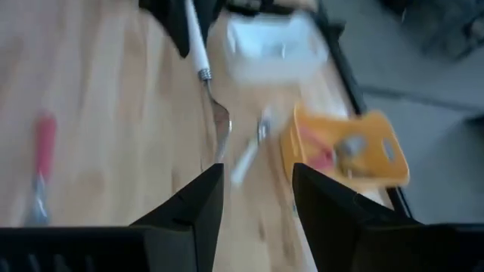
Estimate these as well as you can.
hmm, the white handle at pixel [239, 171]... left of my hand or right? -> left
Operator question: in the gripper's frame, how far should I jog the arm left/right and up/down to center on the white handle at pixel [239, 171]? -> left by 1.4 cm / down by 13.4 cm
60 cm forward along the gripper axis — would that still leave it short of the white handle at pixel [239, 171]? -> nope
